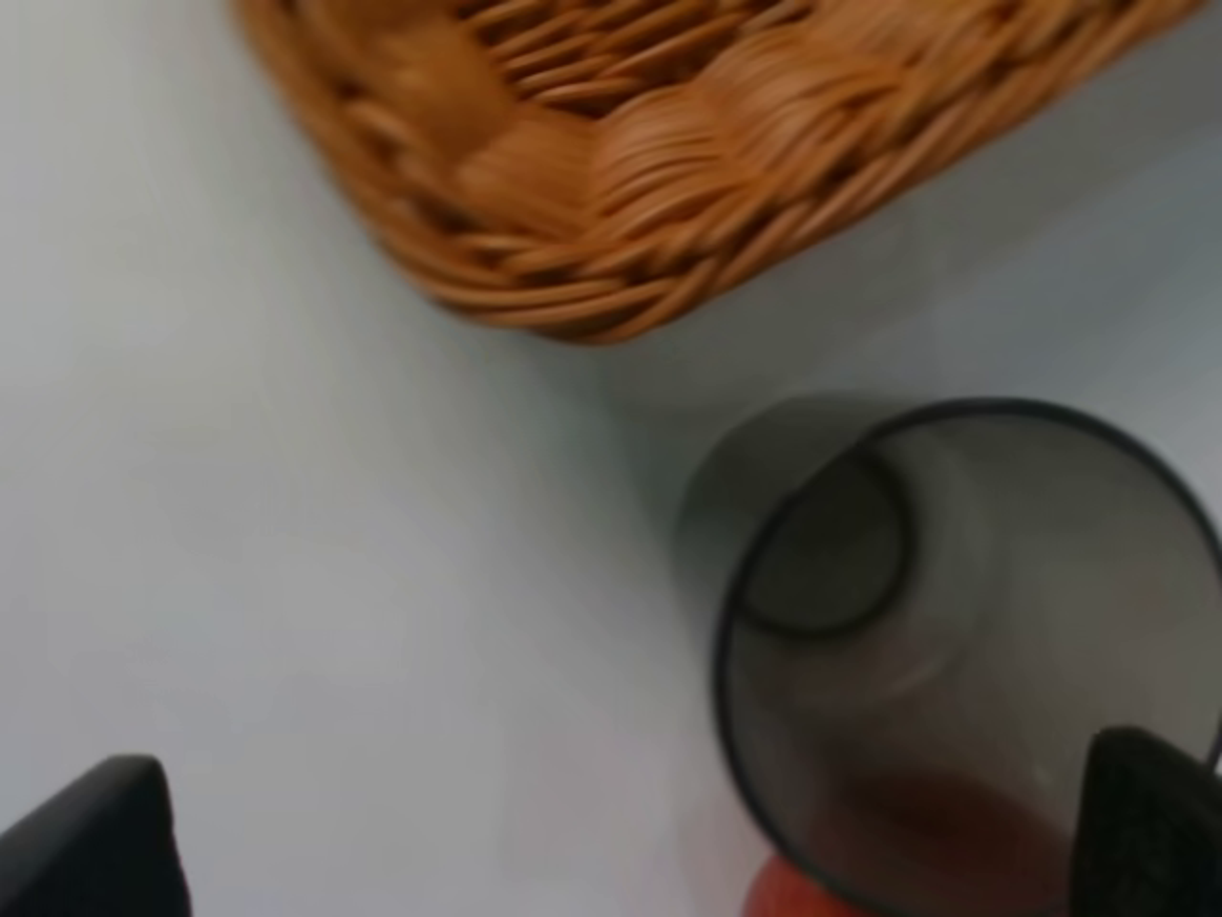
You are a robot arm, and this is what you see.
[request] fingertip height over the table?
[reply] The tips are 12.5 centimetres up.
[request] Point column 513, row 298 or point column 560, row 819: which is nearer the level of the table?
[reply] It's point column 560, row 819.
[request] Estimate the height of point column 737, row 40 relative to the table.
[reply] It's 1.7 centimetres up.
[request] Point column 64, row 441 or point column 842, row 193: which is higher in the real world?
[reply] It's point column 842, row 193.
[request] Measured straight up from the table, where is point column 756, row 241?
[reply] It's 7.1 centimetres up.
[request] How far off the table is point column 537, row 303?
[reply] Its height is 7.3 centimetres.
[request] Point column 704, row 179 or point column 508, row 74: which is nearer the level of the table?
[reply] It's point column 508, row 74.
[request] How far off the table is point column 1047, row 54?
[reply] Its height is 6.9 centimetres.
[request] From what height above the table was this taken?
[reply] The camera is at 24.0 centimetres.
